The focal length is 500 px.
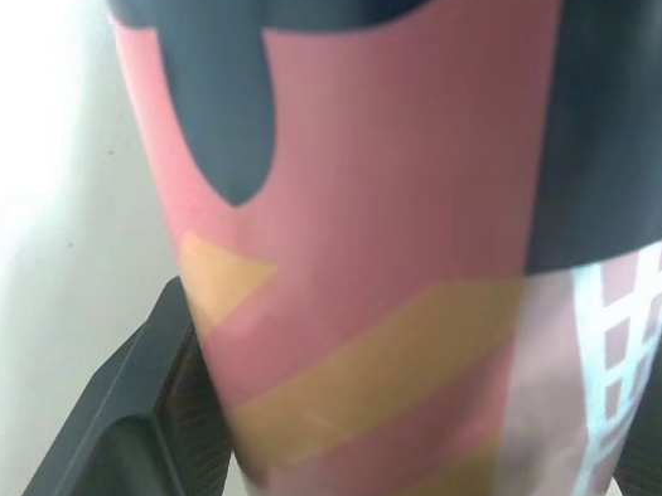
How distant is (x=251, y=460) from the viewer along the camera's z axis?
0.208 feet

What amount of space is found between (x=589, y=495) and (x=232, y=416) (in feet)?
0.157

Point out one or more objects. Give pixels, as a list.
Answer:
- tube (371,258)

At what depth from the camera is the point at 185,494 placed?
0.064 m

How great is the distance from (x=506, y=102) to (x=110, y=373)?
0.055 meters

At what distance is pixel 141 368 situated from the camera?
62 mm

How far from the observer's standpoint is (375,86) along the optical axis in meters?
0.040

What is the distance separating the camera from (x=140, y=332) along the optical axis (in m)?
0.067

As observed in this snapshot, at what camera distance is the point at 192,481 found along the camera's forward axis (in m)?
0.064

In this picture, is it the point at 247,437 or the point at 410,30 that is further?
the point at 247,437

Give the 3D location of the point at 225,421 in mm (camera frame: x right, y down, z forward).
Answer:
(-14, 23, 67)

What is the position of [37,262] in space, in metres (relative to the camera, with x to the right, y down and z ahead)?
(-0.065, 0.003, 0.114)

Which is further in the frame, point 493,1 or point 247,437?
point 247,437

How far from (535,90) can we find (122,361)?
0.056 metres

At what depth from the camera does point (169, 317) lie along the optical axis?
69 mm

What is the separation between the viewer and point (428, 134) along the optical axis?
0.041 m
